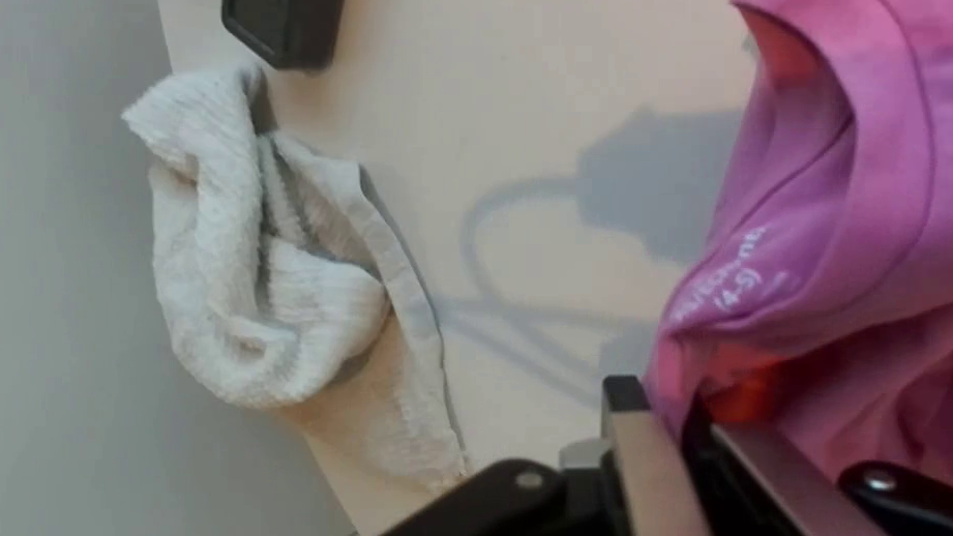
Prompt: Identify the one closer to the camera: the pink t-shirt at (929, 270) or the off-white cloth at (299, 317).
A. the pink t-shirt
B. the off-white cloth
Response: A. the pink t-shirt

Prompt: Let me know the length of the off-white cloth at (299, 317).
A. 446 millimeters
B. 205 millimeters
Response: B. 205 millimeters

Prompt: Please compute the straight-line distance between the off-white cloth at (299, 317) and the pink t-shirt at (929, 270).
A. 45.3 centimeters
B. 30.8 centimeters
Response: B. 30.8 centimeters

